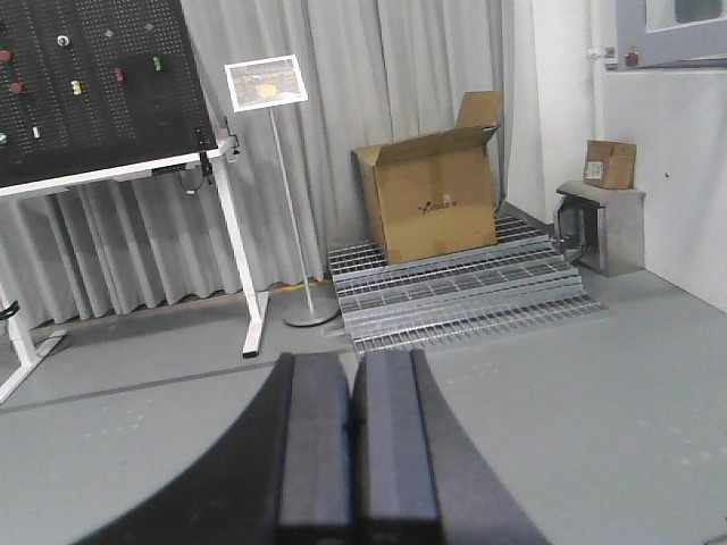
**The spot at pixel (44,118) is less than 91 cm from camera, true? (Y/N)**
N.

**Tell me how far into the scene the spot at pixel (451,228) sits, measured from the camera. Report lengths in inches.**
Around 94.6 in.

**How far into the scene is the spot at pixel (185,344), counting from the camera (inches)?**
Maybe 98.1 in.

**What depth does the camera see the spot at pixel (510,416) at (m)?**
That's 1.659 m.

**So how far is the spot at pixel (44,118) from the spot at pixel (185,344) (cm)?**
roughly 107.0 cm

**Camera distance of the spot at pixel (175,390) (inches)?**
It's 83.6 in away.

